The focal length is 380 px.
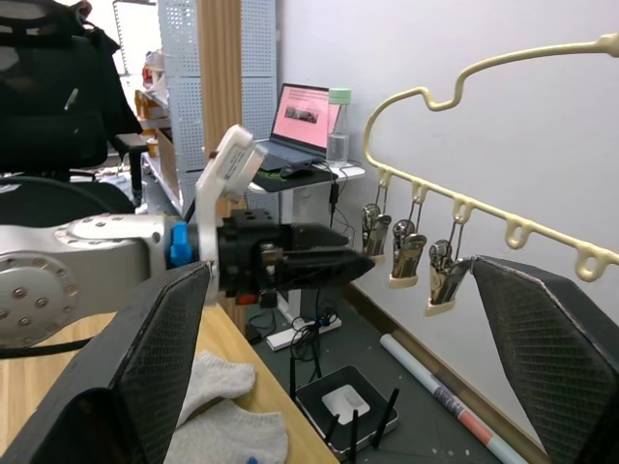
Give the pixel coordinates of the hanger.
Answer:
(503,61)

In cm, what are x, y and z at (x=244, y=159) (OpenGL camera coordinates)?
(-4.2, 4.6, -24.2)

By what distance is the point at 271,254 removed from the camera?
0.256 meters

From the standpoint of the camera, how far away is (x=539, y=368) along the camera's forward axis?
0.076 m

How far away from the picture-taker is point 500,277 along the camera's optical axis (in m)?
0.092

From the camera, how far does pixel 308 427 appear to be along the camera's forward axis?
358 mm

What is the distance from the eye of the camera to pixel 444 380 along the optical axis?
122.1 centimetres

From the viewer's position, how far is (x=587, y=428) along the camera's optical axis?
6.3cm

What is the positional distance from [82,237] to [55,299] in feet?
0.120

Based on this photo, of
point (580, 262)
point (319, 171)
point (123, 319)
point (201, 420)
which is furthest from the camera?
point (319, 171)

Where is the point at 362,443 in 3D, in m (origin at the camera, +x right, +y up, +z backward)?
(0.140, -0.572, -1.017)

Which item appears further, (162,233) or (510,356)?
(162,233)

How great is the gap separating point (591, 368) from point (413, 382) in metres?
1.338

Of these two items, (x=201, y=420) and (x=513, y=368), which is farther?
(x=201, y=420)

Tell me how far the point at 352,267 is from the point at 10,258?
0.201 metres

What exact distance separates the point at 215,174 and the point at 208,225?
3.3 cm

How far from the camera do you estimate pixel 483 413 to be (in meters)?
1.113

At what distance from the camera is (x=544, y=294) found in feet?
0.245
